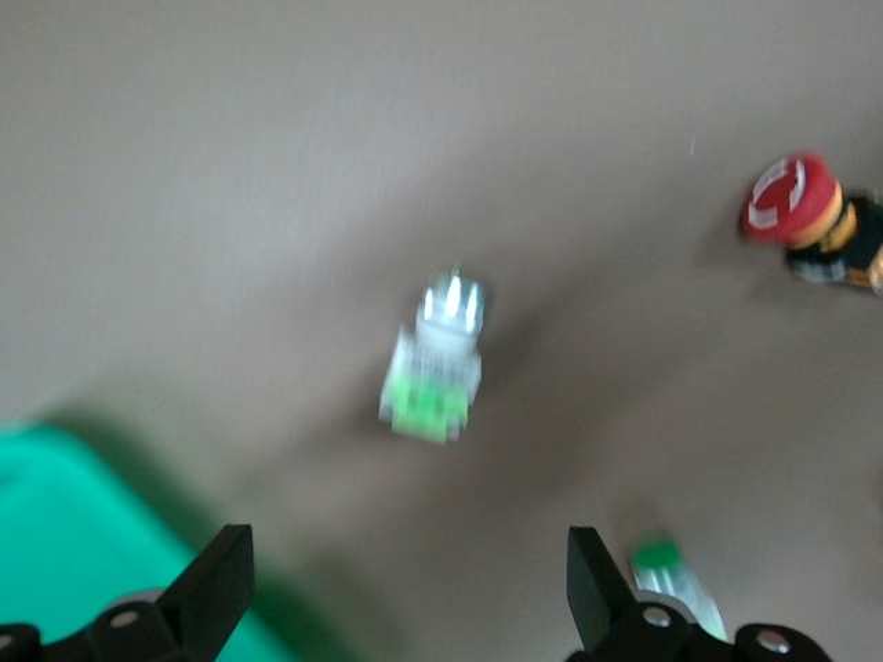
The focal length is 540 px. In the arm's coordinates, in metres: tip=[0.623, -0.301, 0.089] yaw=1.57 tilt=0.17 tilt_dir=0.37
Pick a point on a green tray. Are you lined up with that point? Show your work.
Green tray: pixel (84, 545)
Where the gripper would land: (411, 432)
Error right in the image ≈ -0.166 m
Error up in the image ≈ -0.063 m
Image right, in the arm's axes = (cos(yaw), sin(yaw)) = (cos(1.57), sin(1.57)) = (0.001, 1.000)
Image up, in the arm's axes = (-sin(yaw), cos(yaw)) = (-1.000, 0.001)
Move = error right × image right + error up × image up = -0.166 × (0.001, 1.000) + (-0.063) × (-1.000, 0.001) = (0.063, -0.166) m
Goal = tip + move = (0.623, -0.301) + (0.063, -0.166) = (0.686, -0.467) m
Length of the move = √(0.063² + (-0.166)²) = 0.178 m
Lined up (within 0.02 m)? 0.178 ≥ 0.02, so no
